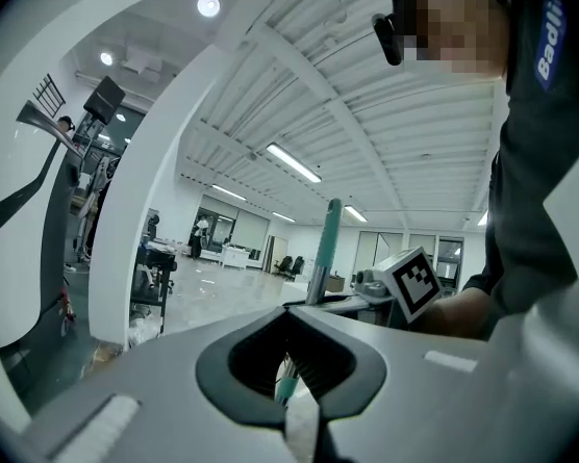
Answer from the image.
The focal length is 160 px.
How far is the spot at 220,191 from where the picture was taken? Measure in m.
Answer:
4.45 metres.
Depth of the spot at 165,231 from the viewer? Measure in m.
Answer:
4.34 metres.
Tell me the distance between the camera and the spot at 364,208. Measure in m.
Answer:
4.12 metres.
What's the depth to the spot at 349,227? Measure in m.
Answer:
4.87 metres.
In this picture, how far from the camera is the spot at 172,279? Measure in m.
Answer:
2.58 metres.
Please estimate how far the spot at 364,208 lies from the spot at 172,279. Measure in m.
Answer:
4.92 metres.
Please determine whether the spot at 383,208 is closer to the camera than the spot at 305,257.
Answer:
Yes.
